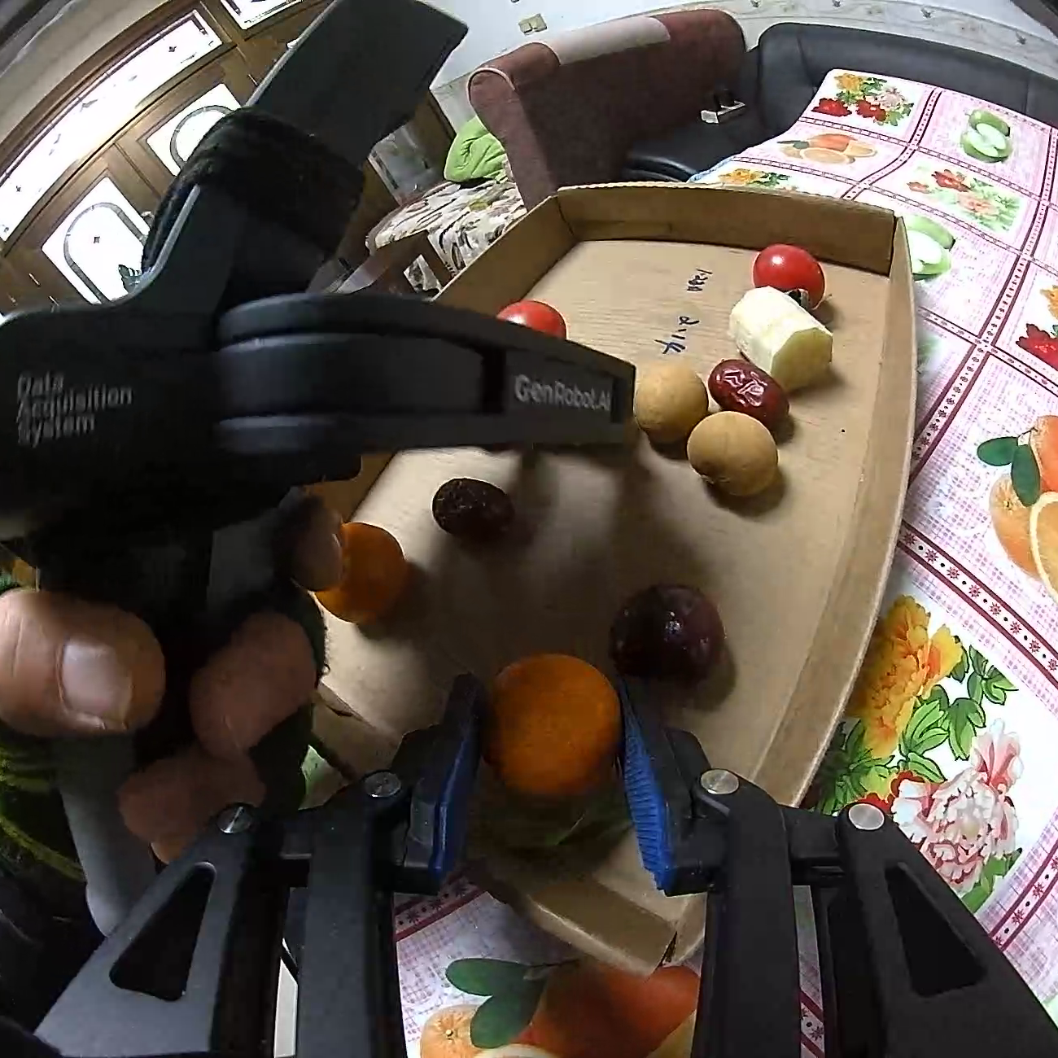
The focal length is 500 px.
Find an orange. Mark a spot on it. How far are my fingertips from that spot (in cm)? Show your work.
Where the fingertips would meet: at (550, 697), depth ≈ 12.9 cm
Orange: at (376, 570), depth ≈ 16.3 cm
Forward = object depth − fingertip depth = 16.3 − 12.9 = 3.4 cm
Right of the fingertips ≈ -5.8 cm
Down from the fingertips ≈ -3.3 cm
Total distance = √(forward² + right² + down²) = √(3.4² + (-5.8)² + (-3.3)²) = 7.5 cm
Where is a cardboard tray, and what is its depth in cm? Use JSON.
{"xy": [792, 563], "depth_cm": 13.7}
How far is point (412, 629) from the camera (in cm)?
17.4
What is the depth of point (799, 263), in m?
0.162
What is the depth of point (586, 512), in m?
0.170
